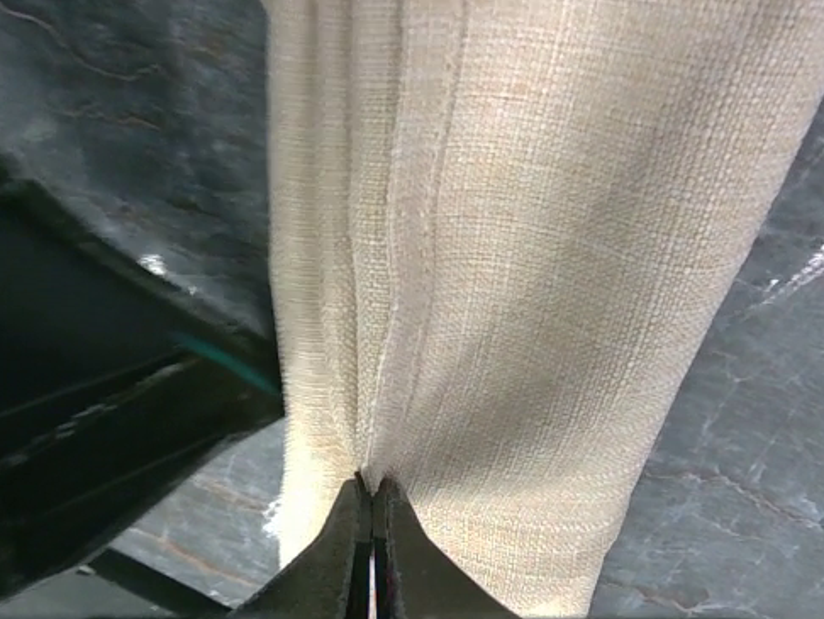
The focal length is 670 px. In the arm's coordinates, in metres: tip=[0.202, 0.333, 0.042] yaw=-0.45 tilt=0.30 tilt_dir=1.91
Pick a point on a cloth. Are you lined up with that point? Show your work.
Cloth: pixel (524, 184)
Going straight down, the gripper lands at: (380, 476)
Gap right in the picture ≈ 0.023 m
Gap up in the picture ≈ 0.065 m
Picture right, in the arm's axes = (cos(yaw), sin(yaw)) = (cos(-0.45), sin(-0.45)) = (0.900, -0.435)
Picture up, in the arm's axes = (-sin(yaw), cos(yaw)) = (0.435, 0.900)
Move = gap right × picture right + gap up × picture up = 0.023 × (0.900, -0.435) + 0.065 × (0.435, 0.900) = (0.049, 0.048) m
Target = tip + move = (0.202, 0.333) + (0.049, 0.048) = (0.251, 0.381) m
Distance to move = √(0.049² + 0.048²) = 0.069 m
Lined up (within 0.02 m)? 0.069 ≥ 0.02, so no
